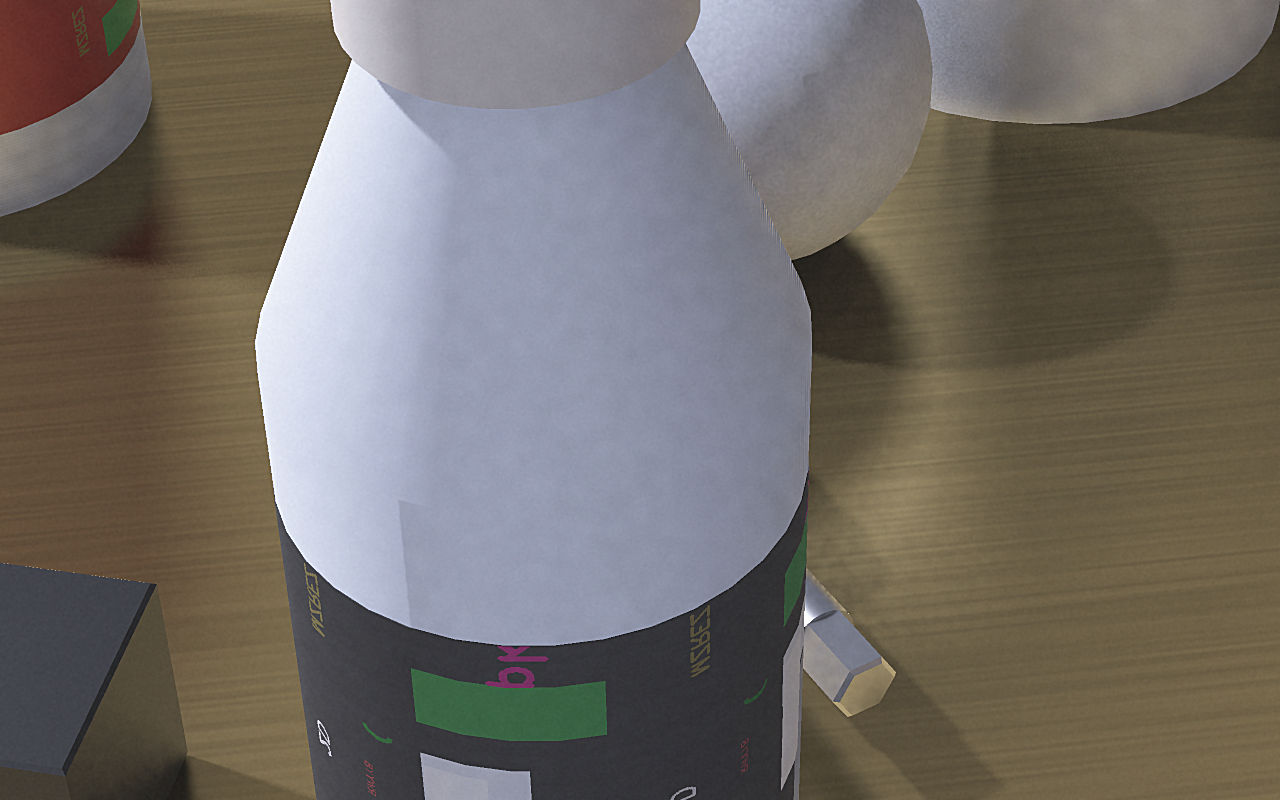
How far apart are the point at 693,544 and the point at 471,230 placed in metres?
0.035

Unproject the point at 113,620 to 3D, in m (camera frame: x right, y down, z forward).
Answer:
(-0.062, 0.026, 0.326)

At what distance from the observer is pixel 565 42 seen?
0.210 meters

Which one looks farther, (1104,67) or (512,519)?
(1104,67)

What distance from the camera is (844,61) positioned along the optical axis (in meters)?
0.390

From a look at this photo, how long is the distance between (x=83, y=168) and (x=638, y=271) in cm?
24.0

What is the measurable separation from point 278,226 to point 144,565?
0.253 feet

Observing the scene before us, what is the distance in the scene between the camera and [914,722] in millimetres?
354

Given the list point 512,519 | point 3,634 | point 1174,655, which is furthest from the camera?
point 1174,655

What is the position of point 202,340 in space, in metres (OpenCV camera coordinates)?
(-0.066, -0.009, 0.415)

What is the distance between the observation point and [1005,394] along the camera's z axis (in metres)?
0.402

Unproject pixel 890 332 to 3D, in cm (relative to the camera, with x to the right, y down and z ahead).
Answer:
(3.8, -1.0, 41.3)

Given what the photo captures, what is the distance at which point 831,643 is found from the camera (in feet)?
1.117

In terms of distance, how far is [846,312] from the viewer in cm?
41.7

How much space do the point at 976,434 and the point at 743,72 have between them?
62 mm

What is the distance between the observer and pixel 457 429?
22.6 cm

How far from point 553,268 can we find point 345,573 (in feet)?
0.123

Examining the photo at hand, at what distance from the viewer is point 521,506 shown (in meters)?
0.228

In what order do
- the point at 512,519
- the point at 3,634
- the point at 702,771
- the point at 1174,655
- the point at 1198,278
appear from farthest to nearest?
the point at 1198,278 → the point at 1174,655 → the point at 3,634 → the point at 702,771 → the point at 512,519

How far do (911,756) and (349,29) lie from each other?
162mm

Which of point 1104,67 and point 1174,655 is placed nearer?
point 1174,655

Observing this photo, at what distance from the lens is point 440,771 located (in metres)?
0.251

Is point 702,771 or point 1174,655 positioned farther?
point 1174,655
